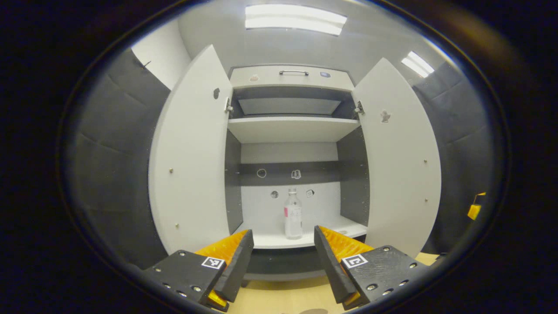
### If you stretched a string from the white cabinet at (290, 128) straight to the spot at pixel (268, 106), how long would it be?
It's about 7.9 inches.

### Determine whether the spot at pixel (342, 76) is positioned farther from the camera than the spot at pixel (325, 151). True or false?
false

### Can you measure the spot at pixel (386, 99) to the spot at pixel (306, 192)?
roughly 22.1 inches

### Calculate the distance from the spot at pixel (325, 151) to the spot at pixel (374, 202).
I'd say 15.9 inches.

### Less than 9.2 inches from the camera: is that where the white cabinet at (290, 128) is? True or false?
false

